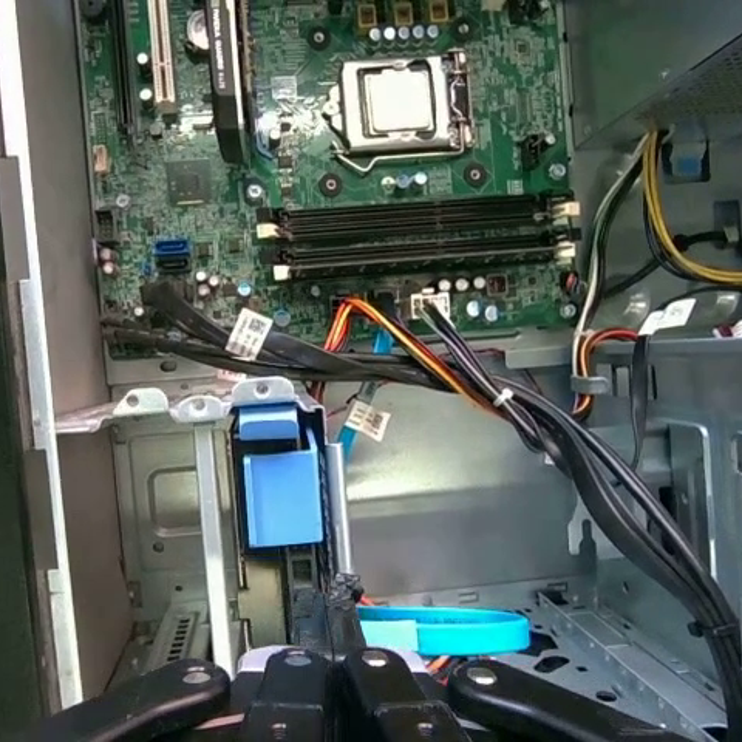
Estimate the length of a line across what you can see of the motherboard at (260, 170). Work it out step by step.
Real span ≈ 24.4 cm
Edge pixels: (91, 170), (566, 170)
Span in the image = 566 − 91 = 475 px
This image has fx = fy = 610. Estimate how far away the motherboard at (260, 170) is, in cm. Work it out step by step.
Depth = focal length × real span ÷ span in the image = 610 × 24.4 ÷ 475 = 31.3 cm
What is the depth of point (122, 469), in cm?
32.4
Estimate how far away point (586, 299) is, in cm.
31.1
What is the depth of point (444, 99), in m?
0.311
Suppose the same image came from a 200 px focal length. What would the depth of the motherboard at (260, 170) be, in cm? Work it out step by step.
Depth = focal length × real span ÷ span in the image = 200 × 24.4 ÷ 475 = 10.3 cm
